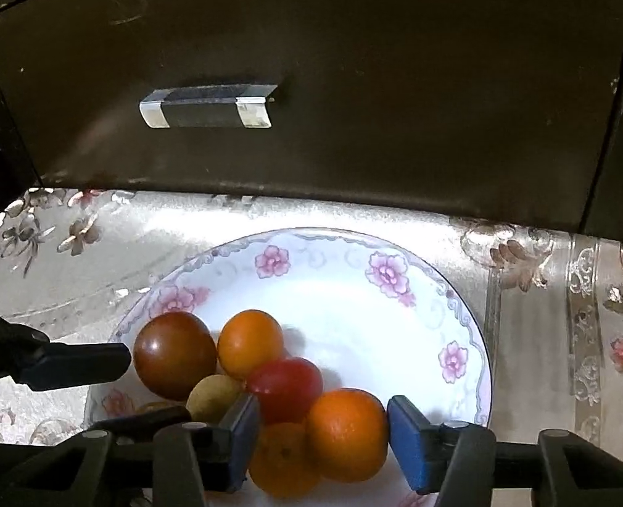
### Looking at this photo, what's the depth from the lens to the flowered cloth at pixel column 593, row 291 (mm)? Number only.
218

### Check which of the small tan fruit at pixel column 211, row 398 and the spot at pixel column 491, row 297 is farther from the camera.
spot at pixel column 491, row 297

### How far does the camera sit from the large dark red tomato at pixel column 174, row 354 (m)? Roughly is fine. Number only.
0.19

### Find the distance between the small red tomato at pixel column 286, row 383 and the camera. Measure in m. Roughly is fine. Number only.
0.18

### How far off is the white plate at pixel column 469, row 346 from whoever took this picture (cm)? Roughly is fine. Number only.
18

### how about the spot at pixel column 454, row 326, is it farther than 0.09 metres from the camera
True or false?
true

